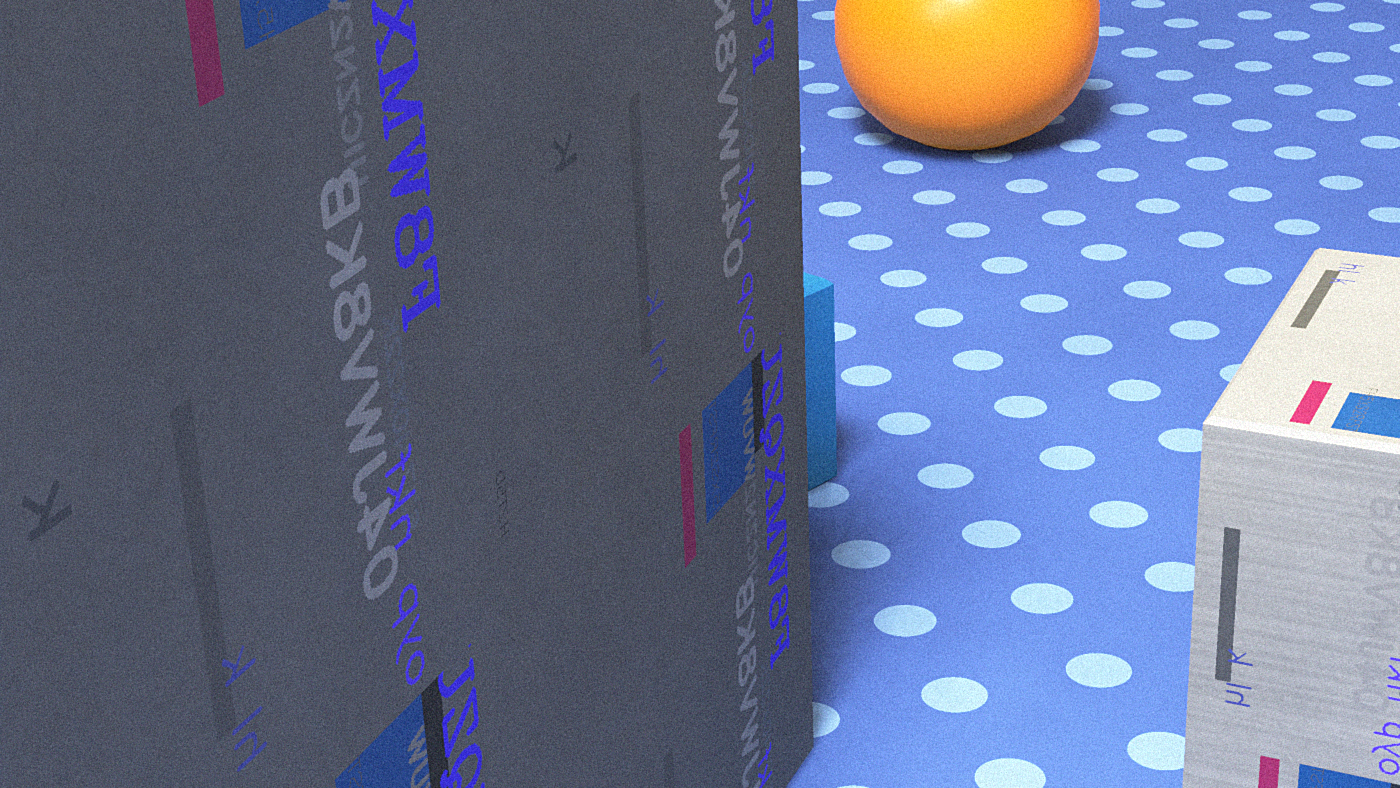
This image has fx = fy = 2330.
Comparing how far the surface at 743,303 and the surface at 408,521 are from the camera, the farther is the surface at 743,303.
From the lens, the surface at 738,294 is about 30.0 cm away.
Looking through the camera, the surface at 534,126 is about 24.1 cm away.
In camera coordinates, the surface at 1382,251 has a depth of 53.1 cm.
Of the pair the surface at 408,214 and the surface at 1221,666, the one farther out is the surface at 1221,666.
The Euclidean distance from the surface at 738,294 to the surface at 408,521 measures 8.3 cm.
